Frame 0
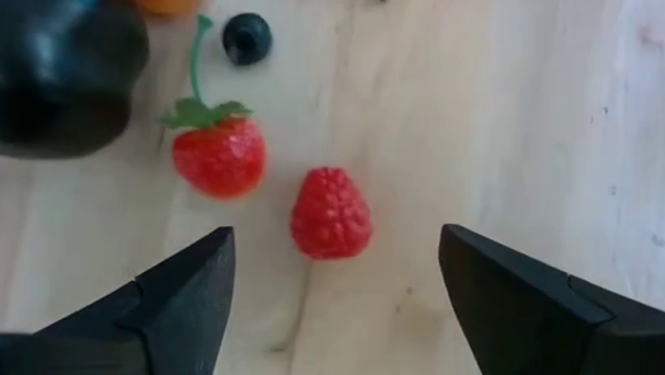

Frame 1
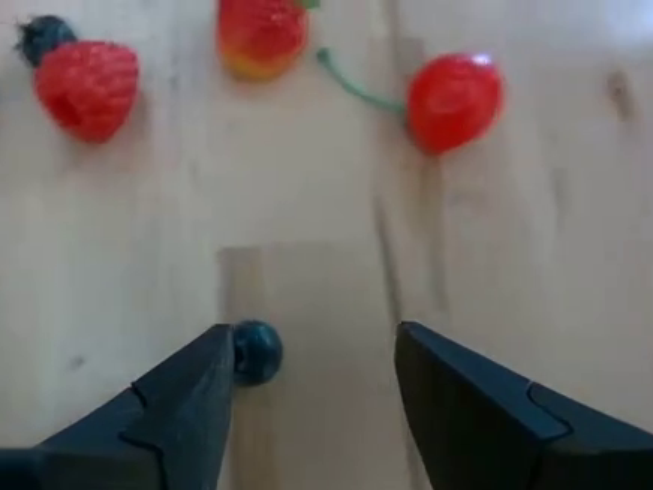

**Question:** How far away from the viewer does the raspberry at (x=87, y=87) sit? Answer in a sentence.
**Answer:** I'd say 11.4 cm.

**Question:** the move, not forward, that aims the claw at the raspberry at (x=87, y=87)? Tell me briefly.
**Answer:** 5.5 cm to the left and 5.5 cm up.

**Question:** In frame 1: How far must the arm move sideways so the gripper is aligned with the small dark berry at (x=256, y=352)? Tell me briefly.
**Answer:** Just about 1.6 cm to the left.

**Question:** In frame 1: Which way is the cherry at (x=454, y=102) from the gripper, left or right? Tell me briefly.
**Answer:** Hmm, right.

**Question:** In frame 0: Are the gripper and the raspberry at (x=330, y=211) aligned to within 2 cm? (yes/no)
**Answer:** yes

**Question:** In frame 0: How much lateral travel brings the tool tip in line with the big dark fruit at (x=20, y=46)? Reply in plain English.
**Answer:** 7.2 cm to the left to line up with the big dark fruit at (x=20, y=46).

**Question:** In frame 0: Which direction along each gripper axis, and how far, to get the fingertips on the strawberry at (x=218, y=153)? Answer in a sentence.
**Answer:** That's 3.6 cm to the left, 2.2 cm up and 1.5 cm forward.

